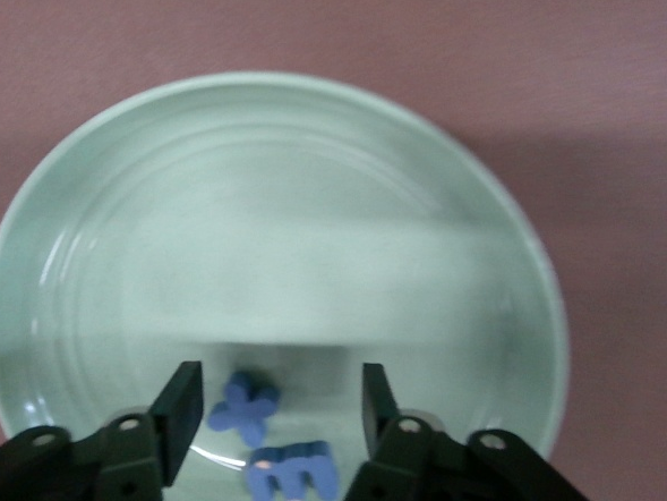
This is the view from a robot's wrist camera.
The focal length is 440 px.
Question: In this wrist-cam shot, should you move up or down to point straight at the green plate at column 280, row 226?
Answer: up

